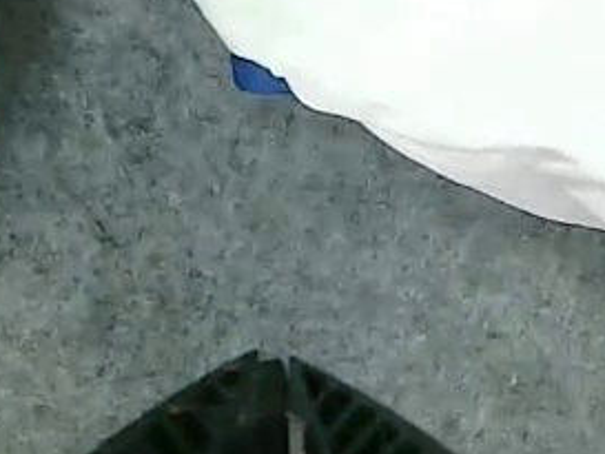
Question: Can you estimate how far the spot at [320, 249] is from the spot at [318, 346] (meters)? Roughly is fine.
Answer: Best guess: 0.03 m.

Question: Calculate the distance from the spot at [539, 370] to the spot at [351, 54]. Give it in meters. Roughly is fine.
Answer: The distance is about 0.12 m.

Question: With the spot at [127, 452] as zero, what's the depth of the spot at [539, 370] (meters)? Roughly is fine.
Answer: 0.16 m more distance.

Question: Camera-to-spot at [568, 386] range (meters)? Roughly is fine.
Answer: Roughly 0.28 m.

Question: which is deeper the spot at [342, 151] or the spot at [351, 54]
Answer: the spot at [342, 151]

Question: Distance from the spot at [568, 386] to the spot at [127, 452] (meters)? Roughly is fine.
Answer: My estimate is 0.19 m.

Question: What is the distance between the camera and the spot at [318, 346] (meters)? Roughly is fine.
Answer: That's 0.26 m.

